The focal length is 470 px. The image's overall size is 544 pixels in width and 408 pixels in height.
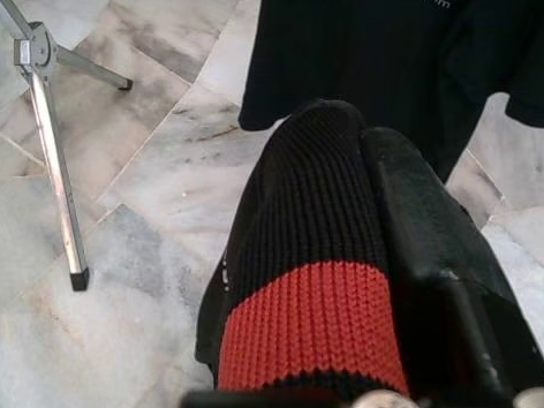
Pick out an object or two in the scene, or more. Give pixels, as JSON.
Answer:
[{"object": "red band", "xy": [310, 324]}]

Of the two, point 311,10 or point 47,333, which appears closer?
point 311,10

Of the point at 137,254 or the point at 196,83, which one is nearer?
the point at 137,254

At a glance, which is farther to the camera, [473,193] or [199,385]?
[473,193]

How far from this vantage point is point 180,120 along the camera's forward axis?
3.115ft

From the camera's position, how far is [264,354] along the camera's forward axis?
0.070 metres

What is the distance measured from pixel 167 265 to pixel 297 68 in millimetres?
392

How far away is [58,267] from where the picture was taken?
78.6 centimetres

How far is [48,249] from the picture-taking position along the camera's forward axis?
31.59 inches

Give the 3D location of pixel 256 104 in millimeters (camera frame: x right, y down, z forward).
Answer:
(-23, -144, 664)

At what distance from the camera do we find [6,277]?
0.778 m

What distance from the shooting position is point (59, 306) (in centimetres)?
75.5

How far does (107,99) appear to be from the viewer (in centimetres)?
97.6

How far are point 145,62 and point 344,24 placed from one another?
640 mm

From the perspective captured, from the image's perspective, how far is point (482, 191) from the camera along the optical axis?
86.4 cm

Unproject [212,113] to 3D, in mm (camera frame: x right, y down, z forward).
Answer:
(-124, -188, 959)

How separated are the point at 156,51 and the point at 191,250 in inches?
20.38
